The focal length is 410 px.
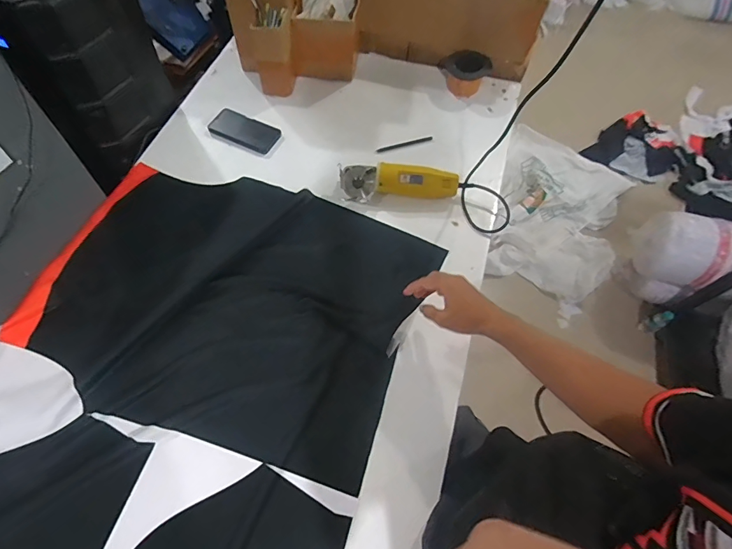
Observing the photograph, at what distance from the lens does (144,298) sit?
753 mm

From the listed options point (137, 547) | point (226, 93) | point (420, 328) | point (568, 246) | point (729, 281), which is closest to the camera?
point (137, 547)

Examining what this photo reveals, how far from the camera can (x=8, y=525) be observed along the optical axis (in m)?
0.57

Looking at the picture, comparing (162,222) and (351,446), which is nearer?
(351,446)

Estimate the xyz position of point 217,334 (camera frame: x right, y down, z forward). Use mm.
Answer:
(-277, 110, 737)

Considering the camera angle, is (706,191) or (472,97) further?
(706,191)

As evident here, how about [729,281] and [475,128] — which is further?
[729,281]

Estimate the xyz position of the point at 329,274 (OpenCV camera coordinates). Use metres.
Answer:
(-0.075, 0.001, 0.792)

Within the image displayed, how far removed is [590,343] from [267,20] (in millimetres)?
1498

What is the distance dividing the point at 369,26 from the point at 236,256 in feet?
2.46

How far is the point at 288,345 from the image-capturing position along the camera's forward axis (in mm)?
729

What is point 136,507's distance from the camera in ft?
1.88

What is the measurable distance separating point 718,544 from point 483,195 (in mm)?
716

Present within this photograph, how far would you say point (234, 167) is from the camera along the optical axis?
35.61 inches

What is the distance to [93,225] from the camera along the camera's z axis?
80.0 cm

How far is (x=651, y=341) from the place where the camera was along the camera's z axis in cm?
157.4

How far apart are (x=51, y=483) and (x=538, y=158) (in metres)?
2.03

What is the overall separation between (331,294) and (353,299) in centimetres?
4.4

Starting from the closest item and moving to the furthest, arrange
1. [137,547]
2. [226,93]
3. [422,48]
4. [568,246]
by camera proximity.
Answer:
[137,547] → [226,93] → [422,48] → [568,246]

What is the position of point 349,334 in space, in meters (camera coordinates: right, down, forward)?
(-0.033, 0.107, 0.733)

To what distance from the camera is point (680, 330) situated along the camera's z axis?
4.944 ft

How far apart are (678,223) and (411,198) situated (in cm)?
104.0

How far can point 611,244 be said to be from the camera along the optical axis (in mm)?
1803
